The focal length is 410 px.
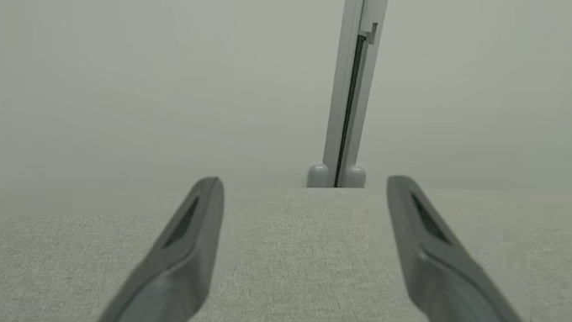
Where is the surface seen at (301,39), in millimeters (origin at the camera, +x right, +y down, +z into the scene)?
(27, -198, 670)

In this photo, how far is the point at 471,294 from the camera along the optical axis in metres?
0.07

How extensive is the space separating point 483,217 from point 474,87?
0.42 metres

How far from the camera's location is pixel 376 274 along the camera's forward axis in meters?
0.30

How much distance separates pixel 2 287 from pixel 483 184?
2.705 ft

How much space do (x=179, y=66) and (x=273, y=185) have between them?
0.892 feet

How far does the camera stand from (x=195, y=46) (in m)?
0.66

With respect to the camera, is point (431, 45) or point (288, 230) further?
point (431, 45)

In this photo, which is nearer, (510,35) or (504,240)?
(504,240)

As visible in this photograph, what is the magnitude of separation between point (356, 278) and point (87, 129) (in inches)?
22.22

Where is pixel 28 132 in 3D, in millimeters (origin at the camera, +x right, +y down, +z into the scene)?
(-414, -46, 689)

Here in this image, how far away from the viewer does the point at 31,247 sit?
12.66 inches

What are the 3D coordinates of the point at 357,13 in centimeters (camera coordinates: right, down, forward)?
(11.6, -23.9, 66.3)

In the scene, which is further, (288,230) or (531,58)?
(531,58)

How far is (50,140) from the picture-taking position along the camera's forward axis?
2.296ft

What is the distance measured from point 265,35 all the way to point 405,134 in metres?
0.32

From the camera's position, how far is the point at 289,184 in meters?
0.79

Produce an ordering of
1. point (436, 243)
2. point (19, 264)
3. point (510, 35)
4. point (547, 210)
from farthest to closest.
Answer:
point (510, 35) → point (547, 210) → point (19, 264) → point (436, 243)

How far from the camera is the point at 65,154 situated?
2.339 ft

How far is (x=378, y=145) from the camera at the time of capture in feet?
2.56

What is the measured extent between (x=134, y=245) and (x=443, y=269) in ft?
0.98

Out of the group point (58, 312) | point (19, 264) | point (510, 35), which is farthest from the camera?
point (510, 35)

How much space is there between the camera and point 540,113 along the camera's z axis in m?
0.78
